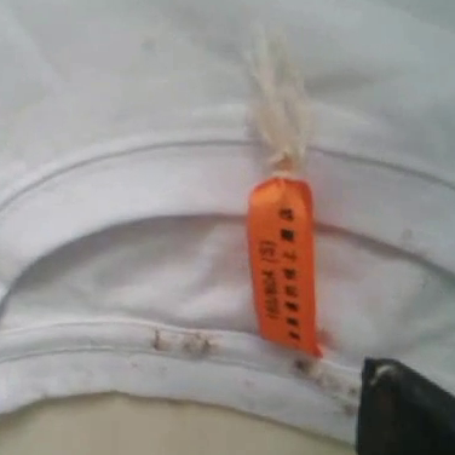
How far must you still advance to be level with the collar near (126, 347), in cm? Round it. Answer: 5
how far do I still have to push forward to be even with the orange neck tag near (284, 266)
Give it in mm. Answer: 20
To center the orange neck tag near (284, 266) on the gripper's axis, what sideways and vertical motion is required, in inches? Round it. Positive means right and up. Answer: (+1, +1)
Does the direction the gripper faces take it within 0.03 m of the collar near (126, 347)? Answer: yep
